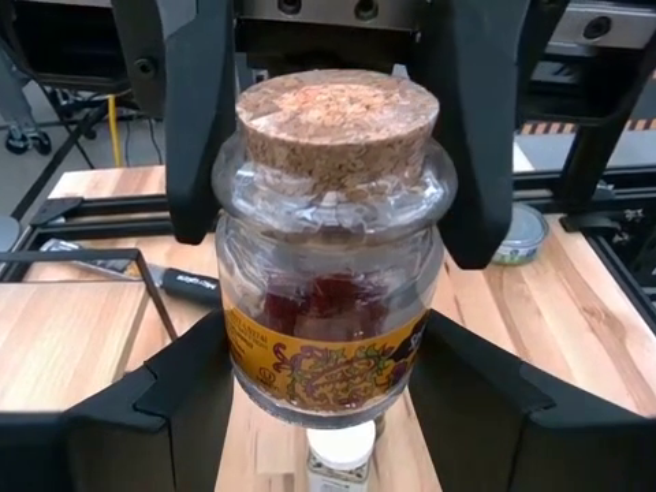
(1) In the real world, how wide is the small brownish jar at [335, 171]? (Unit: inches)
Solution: Roughly 1.5 in.
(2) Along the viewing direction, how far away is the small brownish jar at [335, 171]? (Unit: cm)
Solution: Around 5.8 cm.
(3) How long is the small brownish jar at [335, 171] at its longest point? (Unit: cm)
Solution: Estimated 6.6 cm.
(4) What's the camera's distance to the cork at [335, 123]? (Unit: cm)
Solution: Roughly 6.0 cm.
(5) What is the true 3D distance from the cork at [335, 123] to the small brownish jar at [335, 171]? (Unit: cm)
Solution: About 0.7 cm, straight-line.
